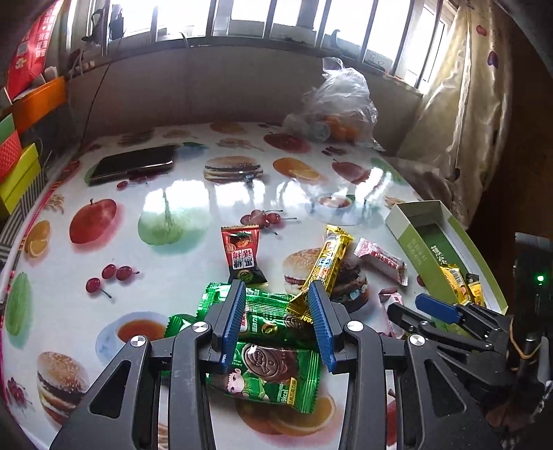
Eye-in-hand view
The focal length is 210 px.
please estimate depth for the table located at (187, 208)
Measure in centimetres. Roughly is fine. 25 cm
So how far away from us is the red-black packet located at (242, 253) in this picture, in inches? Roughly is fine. 8 in
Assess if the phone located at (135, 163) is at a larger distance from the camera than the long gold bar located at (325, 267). Yes
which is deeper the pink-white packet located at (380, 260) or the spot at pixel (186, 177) The spot at pixel (186, 177)
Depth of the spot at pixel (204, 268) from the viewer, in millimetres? 198 mm
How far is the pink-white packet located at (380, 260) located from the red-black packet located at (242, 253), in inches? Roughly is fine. 6 in
